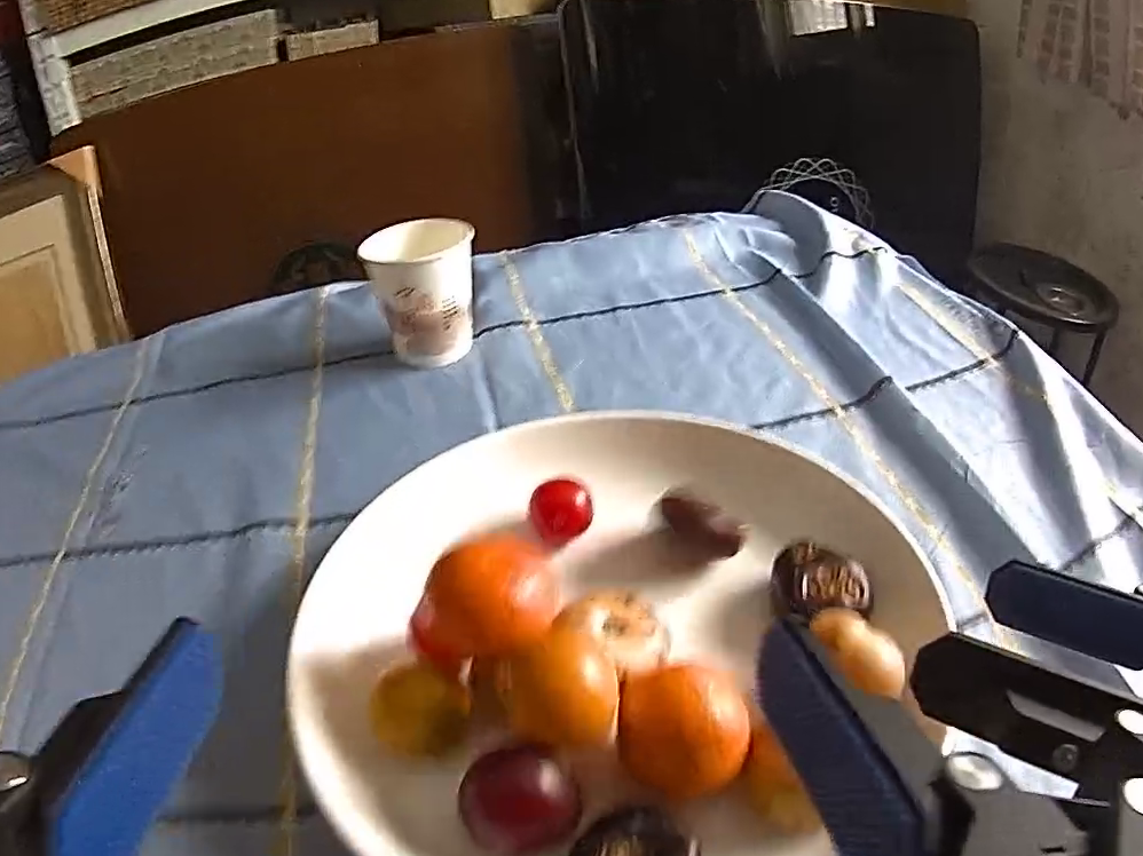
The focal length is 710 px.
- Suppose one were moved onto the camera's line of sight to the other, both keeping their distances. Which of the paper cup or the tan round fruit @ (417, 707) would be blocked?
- The paper cup.
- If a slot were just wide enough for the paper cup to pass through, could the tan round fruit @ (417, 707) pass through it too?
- Yes.
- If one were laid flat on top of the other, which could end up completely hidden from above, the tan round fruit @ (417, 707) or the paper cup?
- The tan round fruit.
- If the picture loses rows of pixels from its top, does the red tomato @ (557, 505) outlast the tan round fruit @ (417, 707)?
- No.
